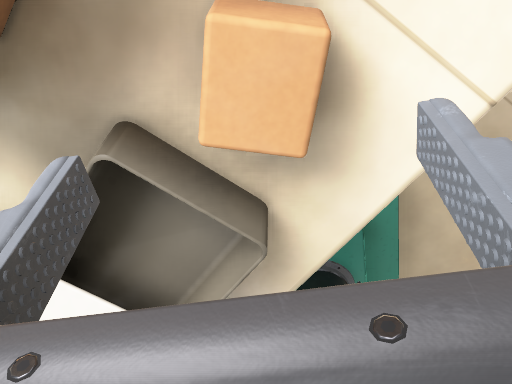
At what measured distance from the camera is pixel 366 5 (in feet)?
0.817

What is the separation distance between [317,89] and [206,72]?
0.055 meters

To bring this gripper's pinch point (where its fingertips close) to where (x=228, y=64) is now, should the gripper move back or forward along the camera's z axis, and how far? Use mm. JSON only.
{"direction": "forward", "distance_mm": 67}

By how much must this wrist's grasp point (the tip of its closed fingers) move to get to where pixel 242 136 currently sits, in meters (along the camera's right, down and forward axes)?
(-0.004, -0.017, 0.088)

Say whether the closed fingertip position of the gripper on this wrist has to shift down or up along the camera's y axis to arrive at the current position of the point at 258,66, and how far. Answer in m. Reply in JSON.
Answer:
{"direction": "up", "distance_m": 0.048}

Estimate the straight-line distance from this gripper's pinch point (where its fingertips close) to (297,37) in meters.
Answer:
0.086

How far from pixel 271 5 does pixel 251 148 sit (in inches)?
2.98

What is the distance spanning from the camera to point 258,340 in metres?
0.060

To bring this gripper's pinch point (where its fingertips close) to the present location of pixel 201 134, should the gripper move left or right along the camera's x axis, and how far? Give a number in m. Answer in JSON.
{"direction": "left", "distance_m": 0.026}

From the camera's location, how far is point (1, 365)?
0.065 meters

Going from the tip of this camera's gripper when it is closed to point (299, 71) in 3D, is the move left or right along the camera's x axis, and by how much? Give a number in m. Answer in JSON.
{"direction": "right", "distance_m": 0.024}

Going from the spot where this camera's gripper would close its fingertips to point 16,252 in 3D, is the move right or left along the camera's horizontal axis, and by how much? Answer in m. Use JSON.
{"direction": "left", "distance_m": 0.057}

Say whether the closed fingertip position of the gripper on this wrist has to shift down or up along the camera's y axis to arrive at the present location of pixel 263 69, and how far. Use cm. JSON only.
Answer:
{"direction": "up", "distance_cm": 4.7}

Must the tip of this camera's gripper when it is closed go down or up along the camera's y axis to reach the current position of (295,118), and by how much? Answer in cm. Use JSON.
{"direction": "up", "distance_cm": 2.5}

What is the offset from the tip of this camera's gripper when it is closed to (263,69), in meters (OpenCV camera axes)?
(0.007, -0.047, 0.067)

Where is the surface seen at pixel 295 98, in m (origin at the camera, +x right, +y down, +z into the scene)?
(0.020, -0.047, 0.227)

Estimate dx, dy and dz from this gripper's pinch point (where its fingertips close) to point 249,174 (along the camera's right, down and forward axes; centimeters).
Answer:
(-0.2, 0.0, 15.9)

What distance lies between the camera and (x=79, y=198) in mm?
148

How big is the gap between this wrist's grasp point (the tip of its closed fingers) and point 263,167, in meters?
0.156

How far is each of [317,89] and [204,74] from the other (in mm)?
56
